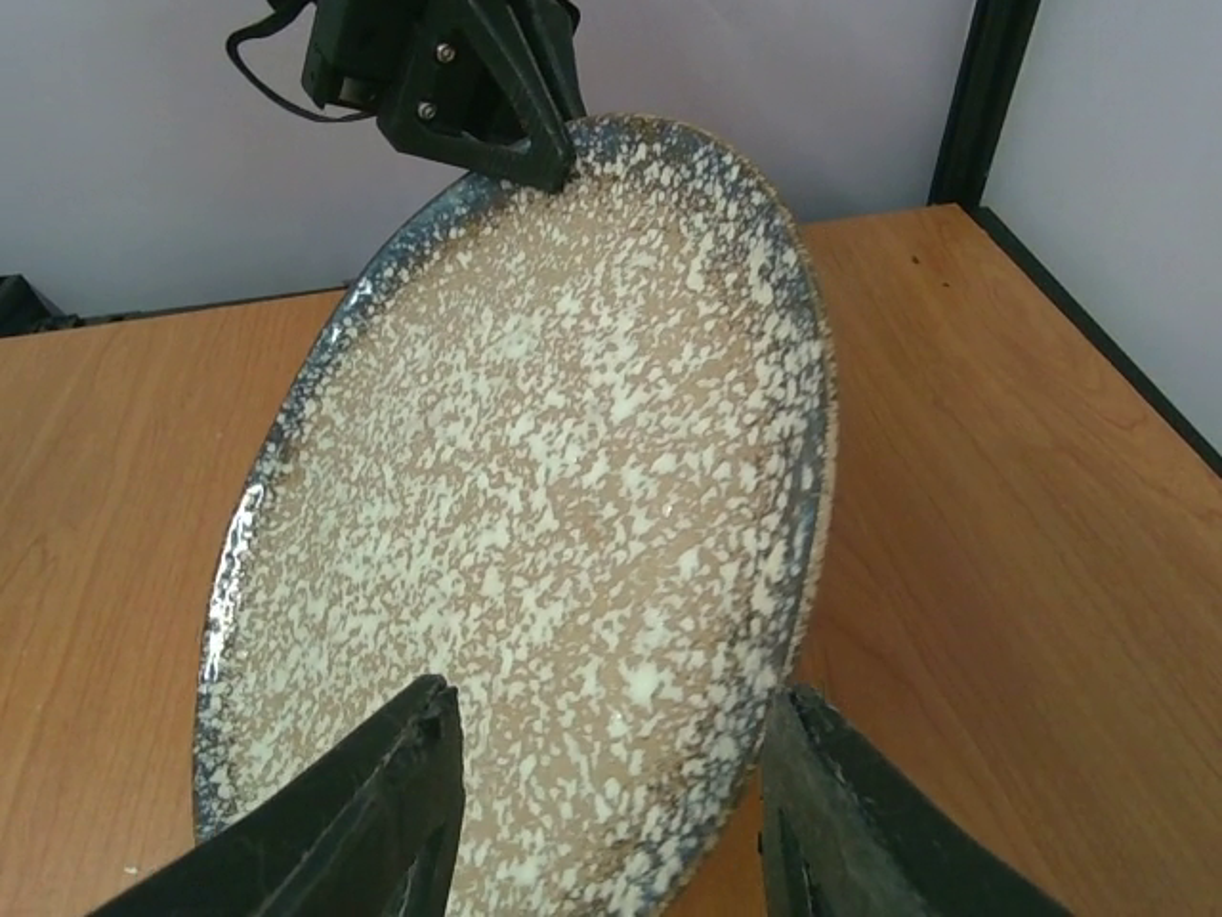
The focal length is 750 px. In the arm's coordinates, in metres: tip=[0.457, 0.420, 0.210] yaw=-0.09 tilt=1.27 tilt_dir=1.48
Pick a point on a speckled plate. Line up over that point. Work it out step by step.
Speckled plate: pixel (541, 482)
Going straight down, the gripper lands at: (634, 870)
Offset right in the image ≈ -0.024 m
Offset up in the image ≈ 0.098 m
Image right, in the arm's axes = (cos(yaw), sin(yaw)) = (cos(-0.09), sin(-0.09)) = (0.996, -0.090)
Image up, in the arm's axes = (-sin(yaw), cos(yaw)) = (0.090, 0.996)
Move = offset right · image right + offset up · image up = -0.024 · (0.996, -0.090) + 0.098 · (0.090, 0.996) = (-0.015, 0.100) m
New position = tip + move = (0.457, 0.420) + (-0.015, 0.100) = (0.442, 0.520) m
Length of the move = √((-0.015)² + 0.100²) = 0.101 m
Lined up already (within 0.02 m)? 0.101 ≥ 0.02, so no
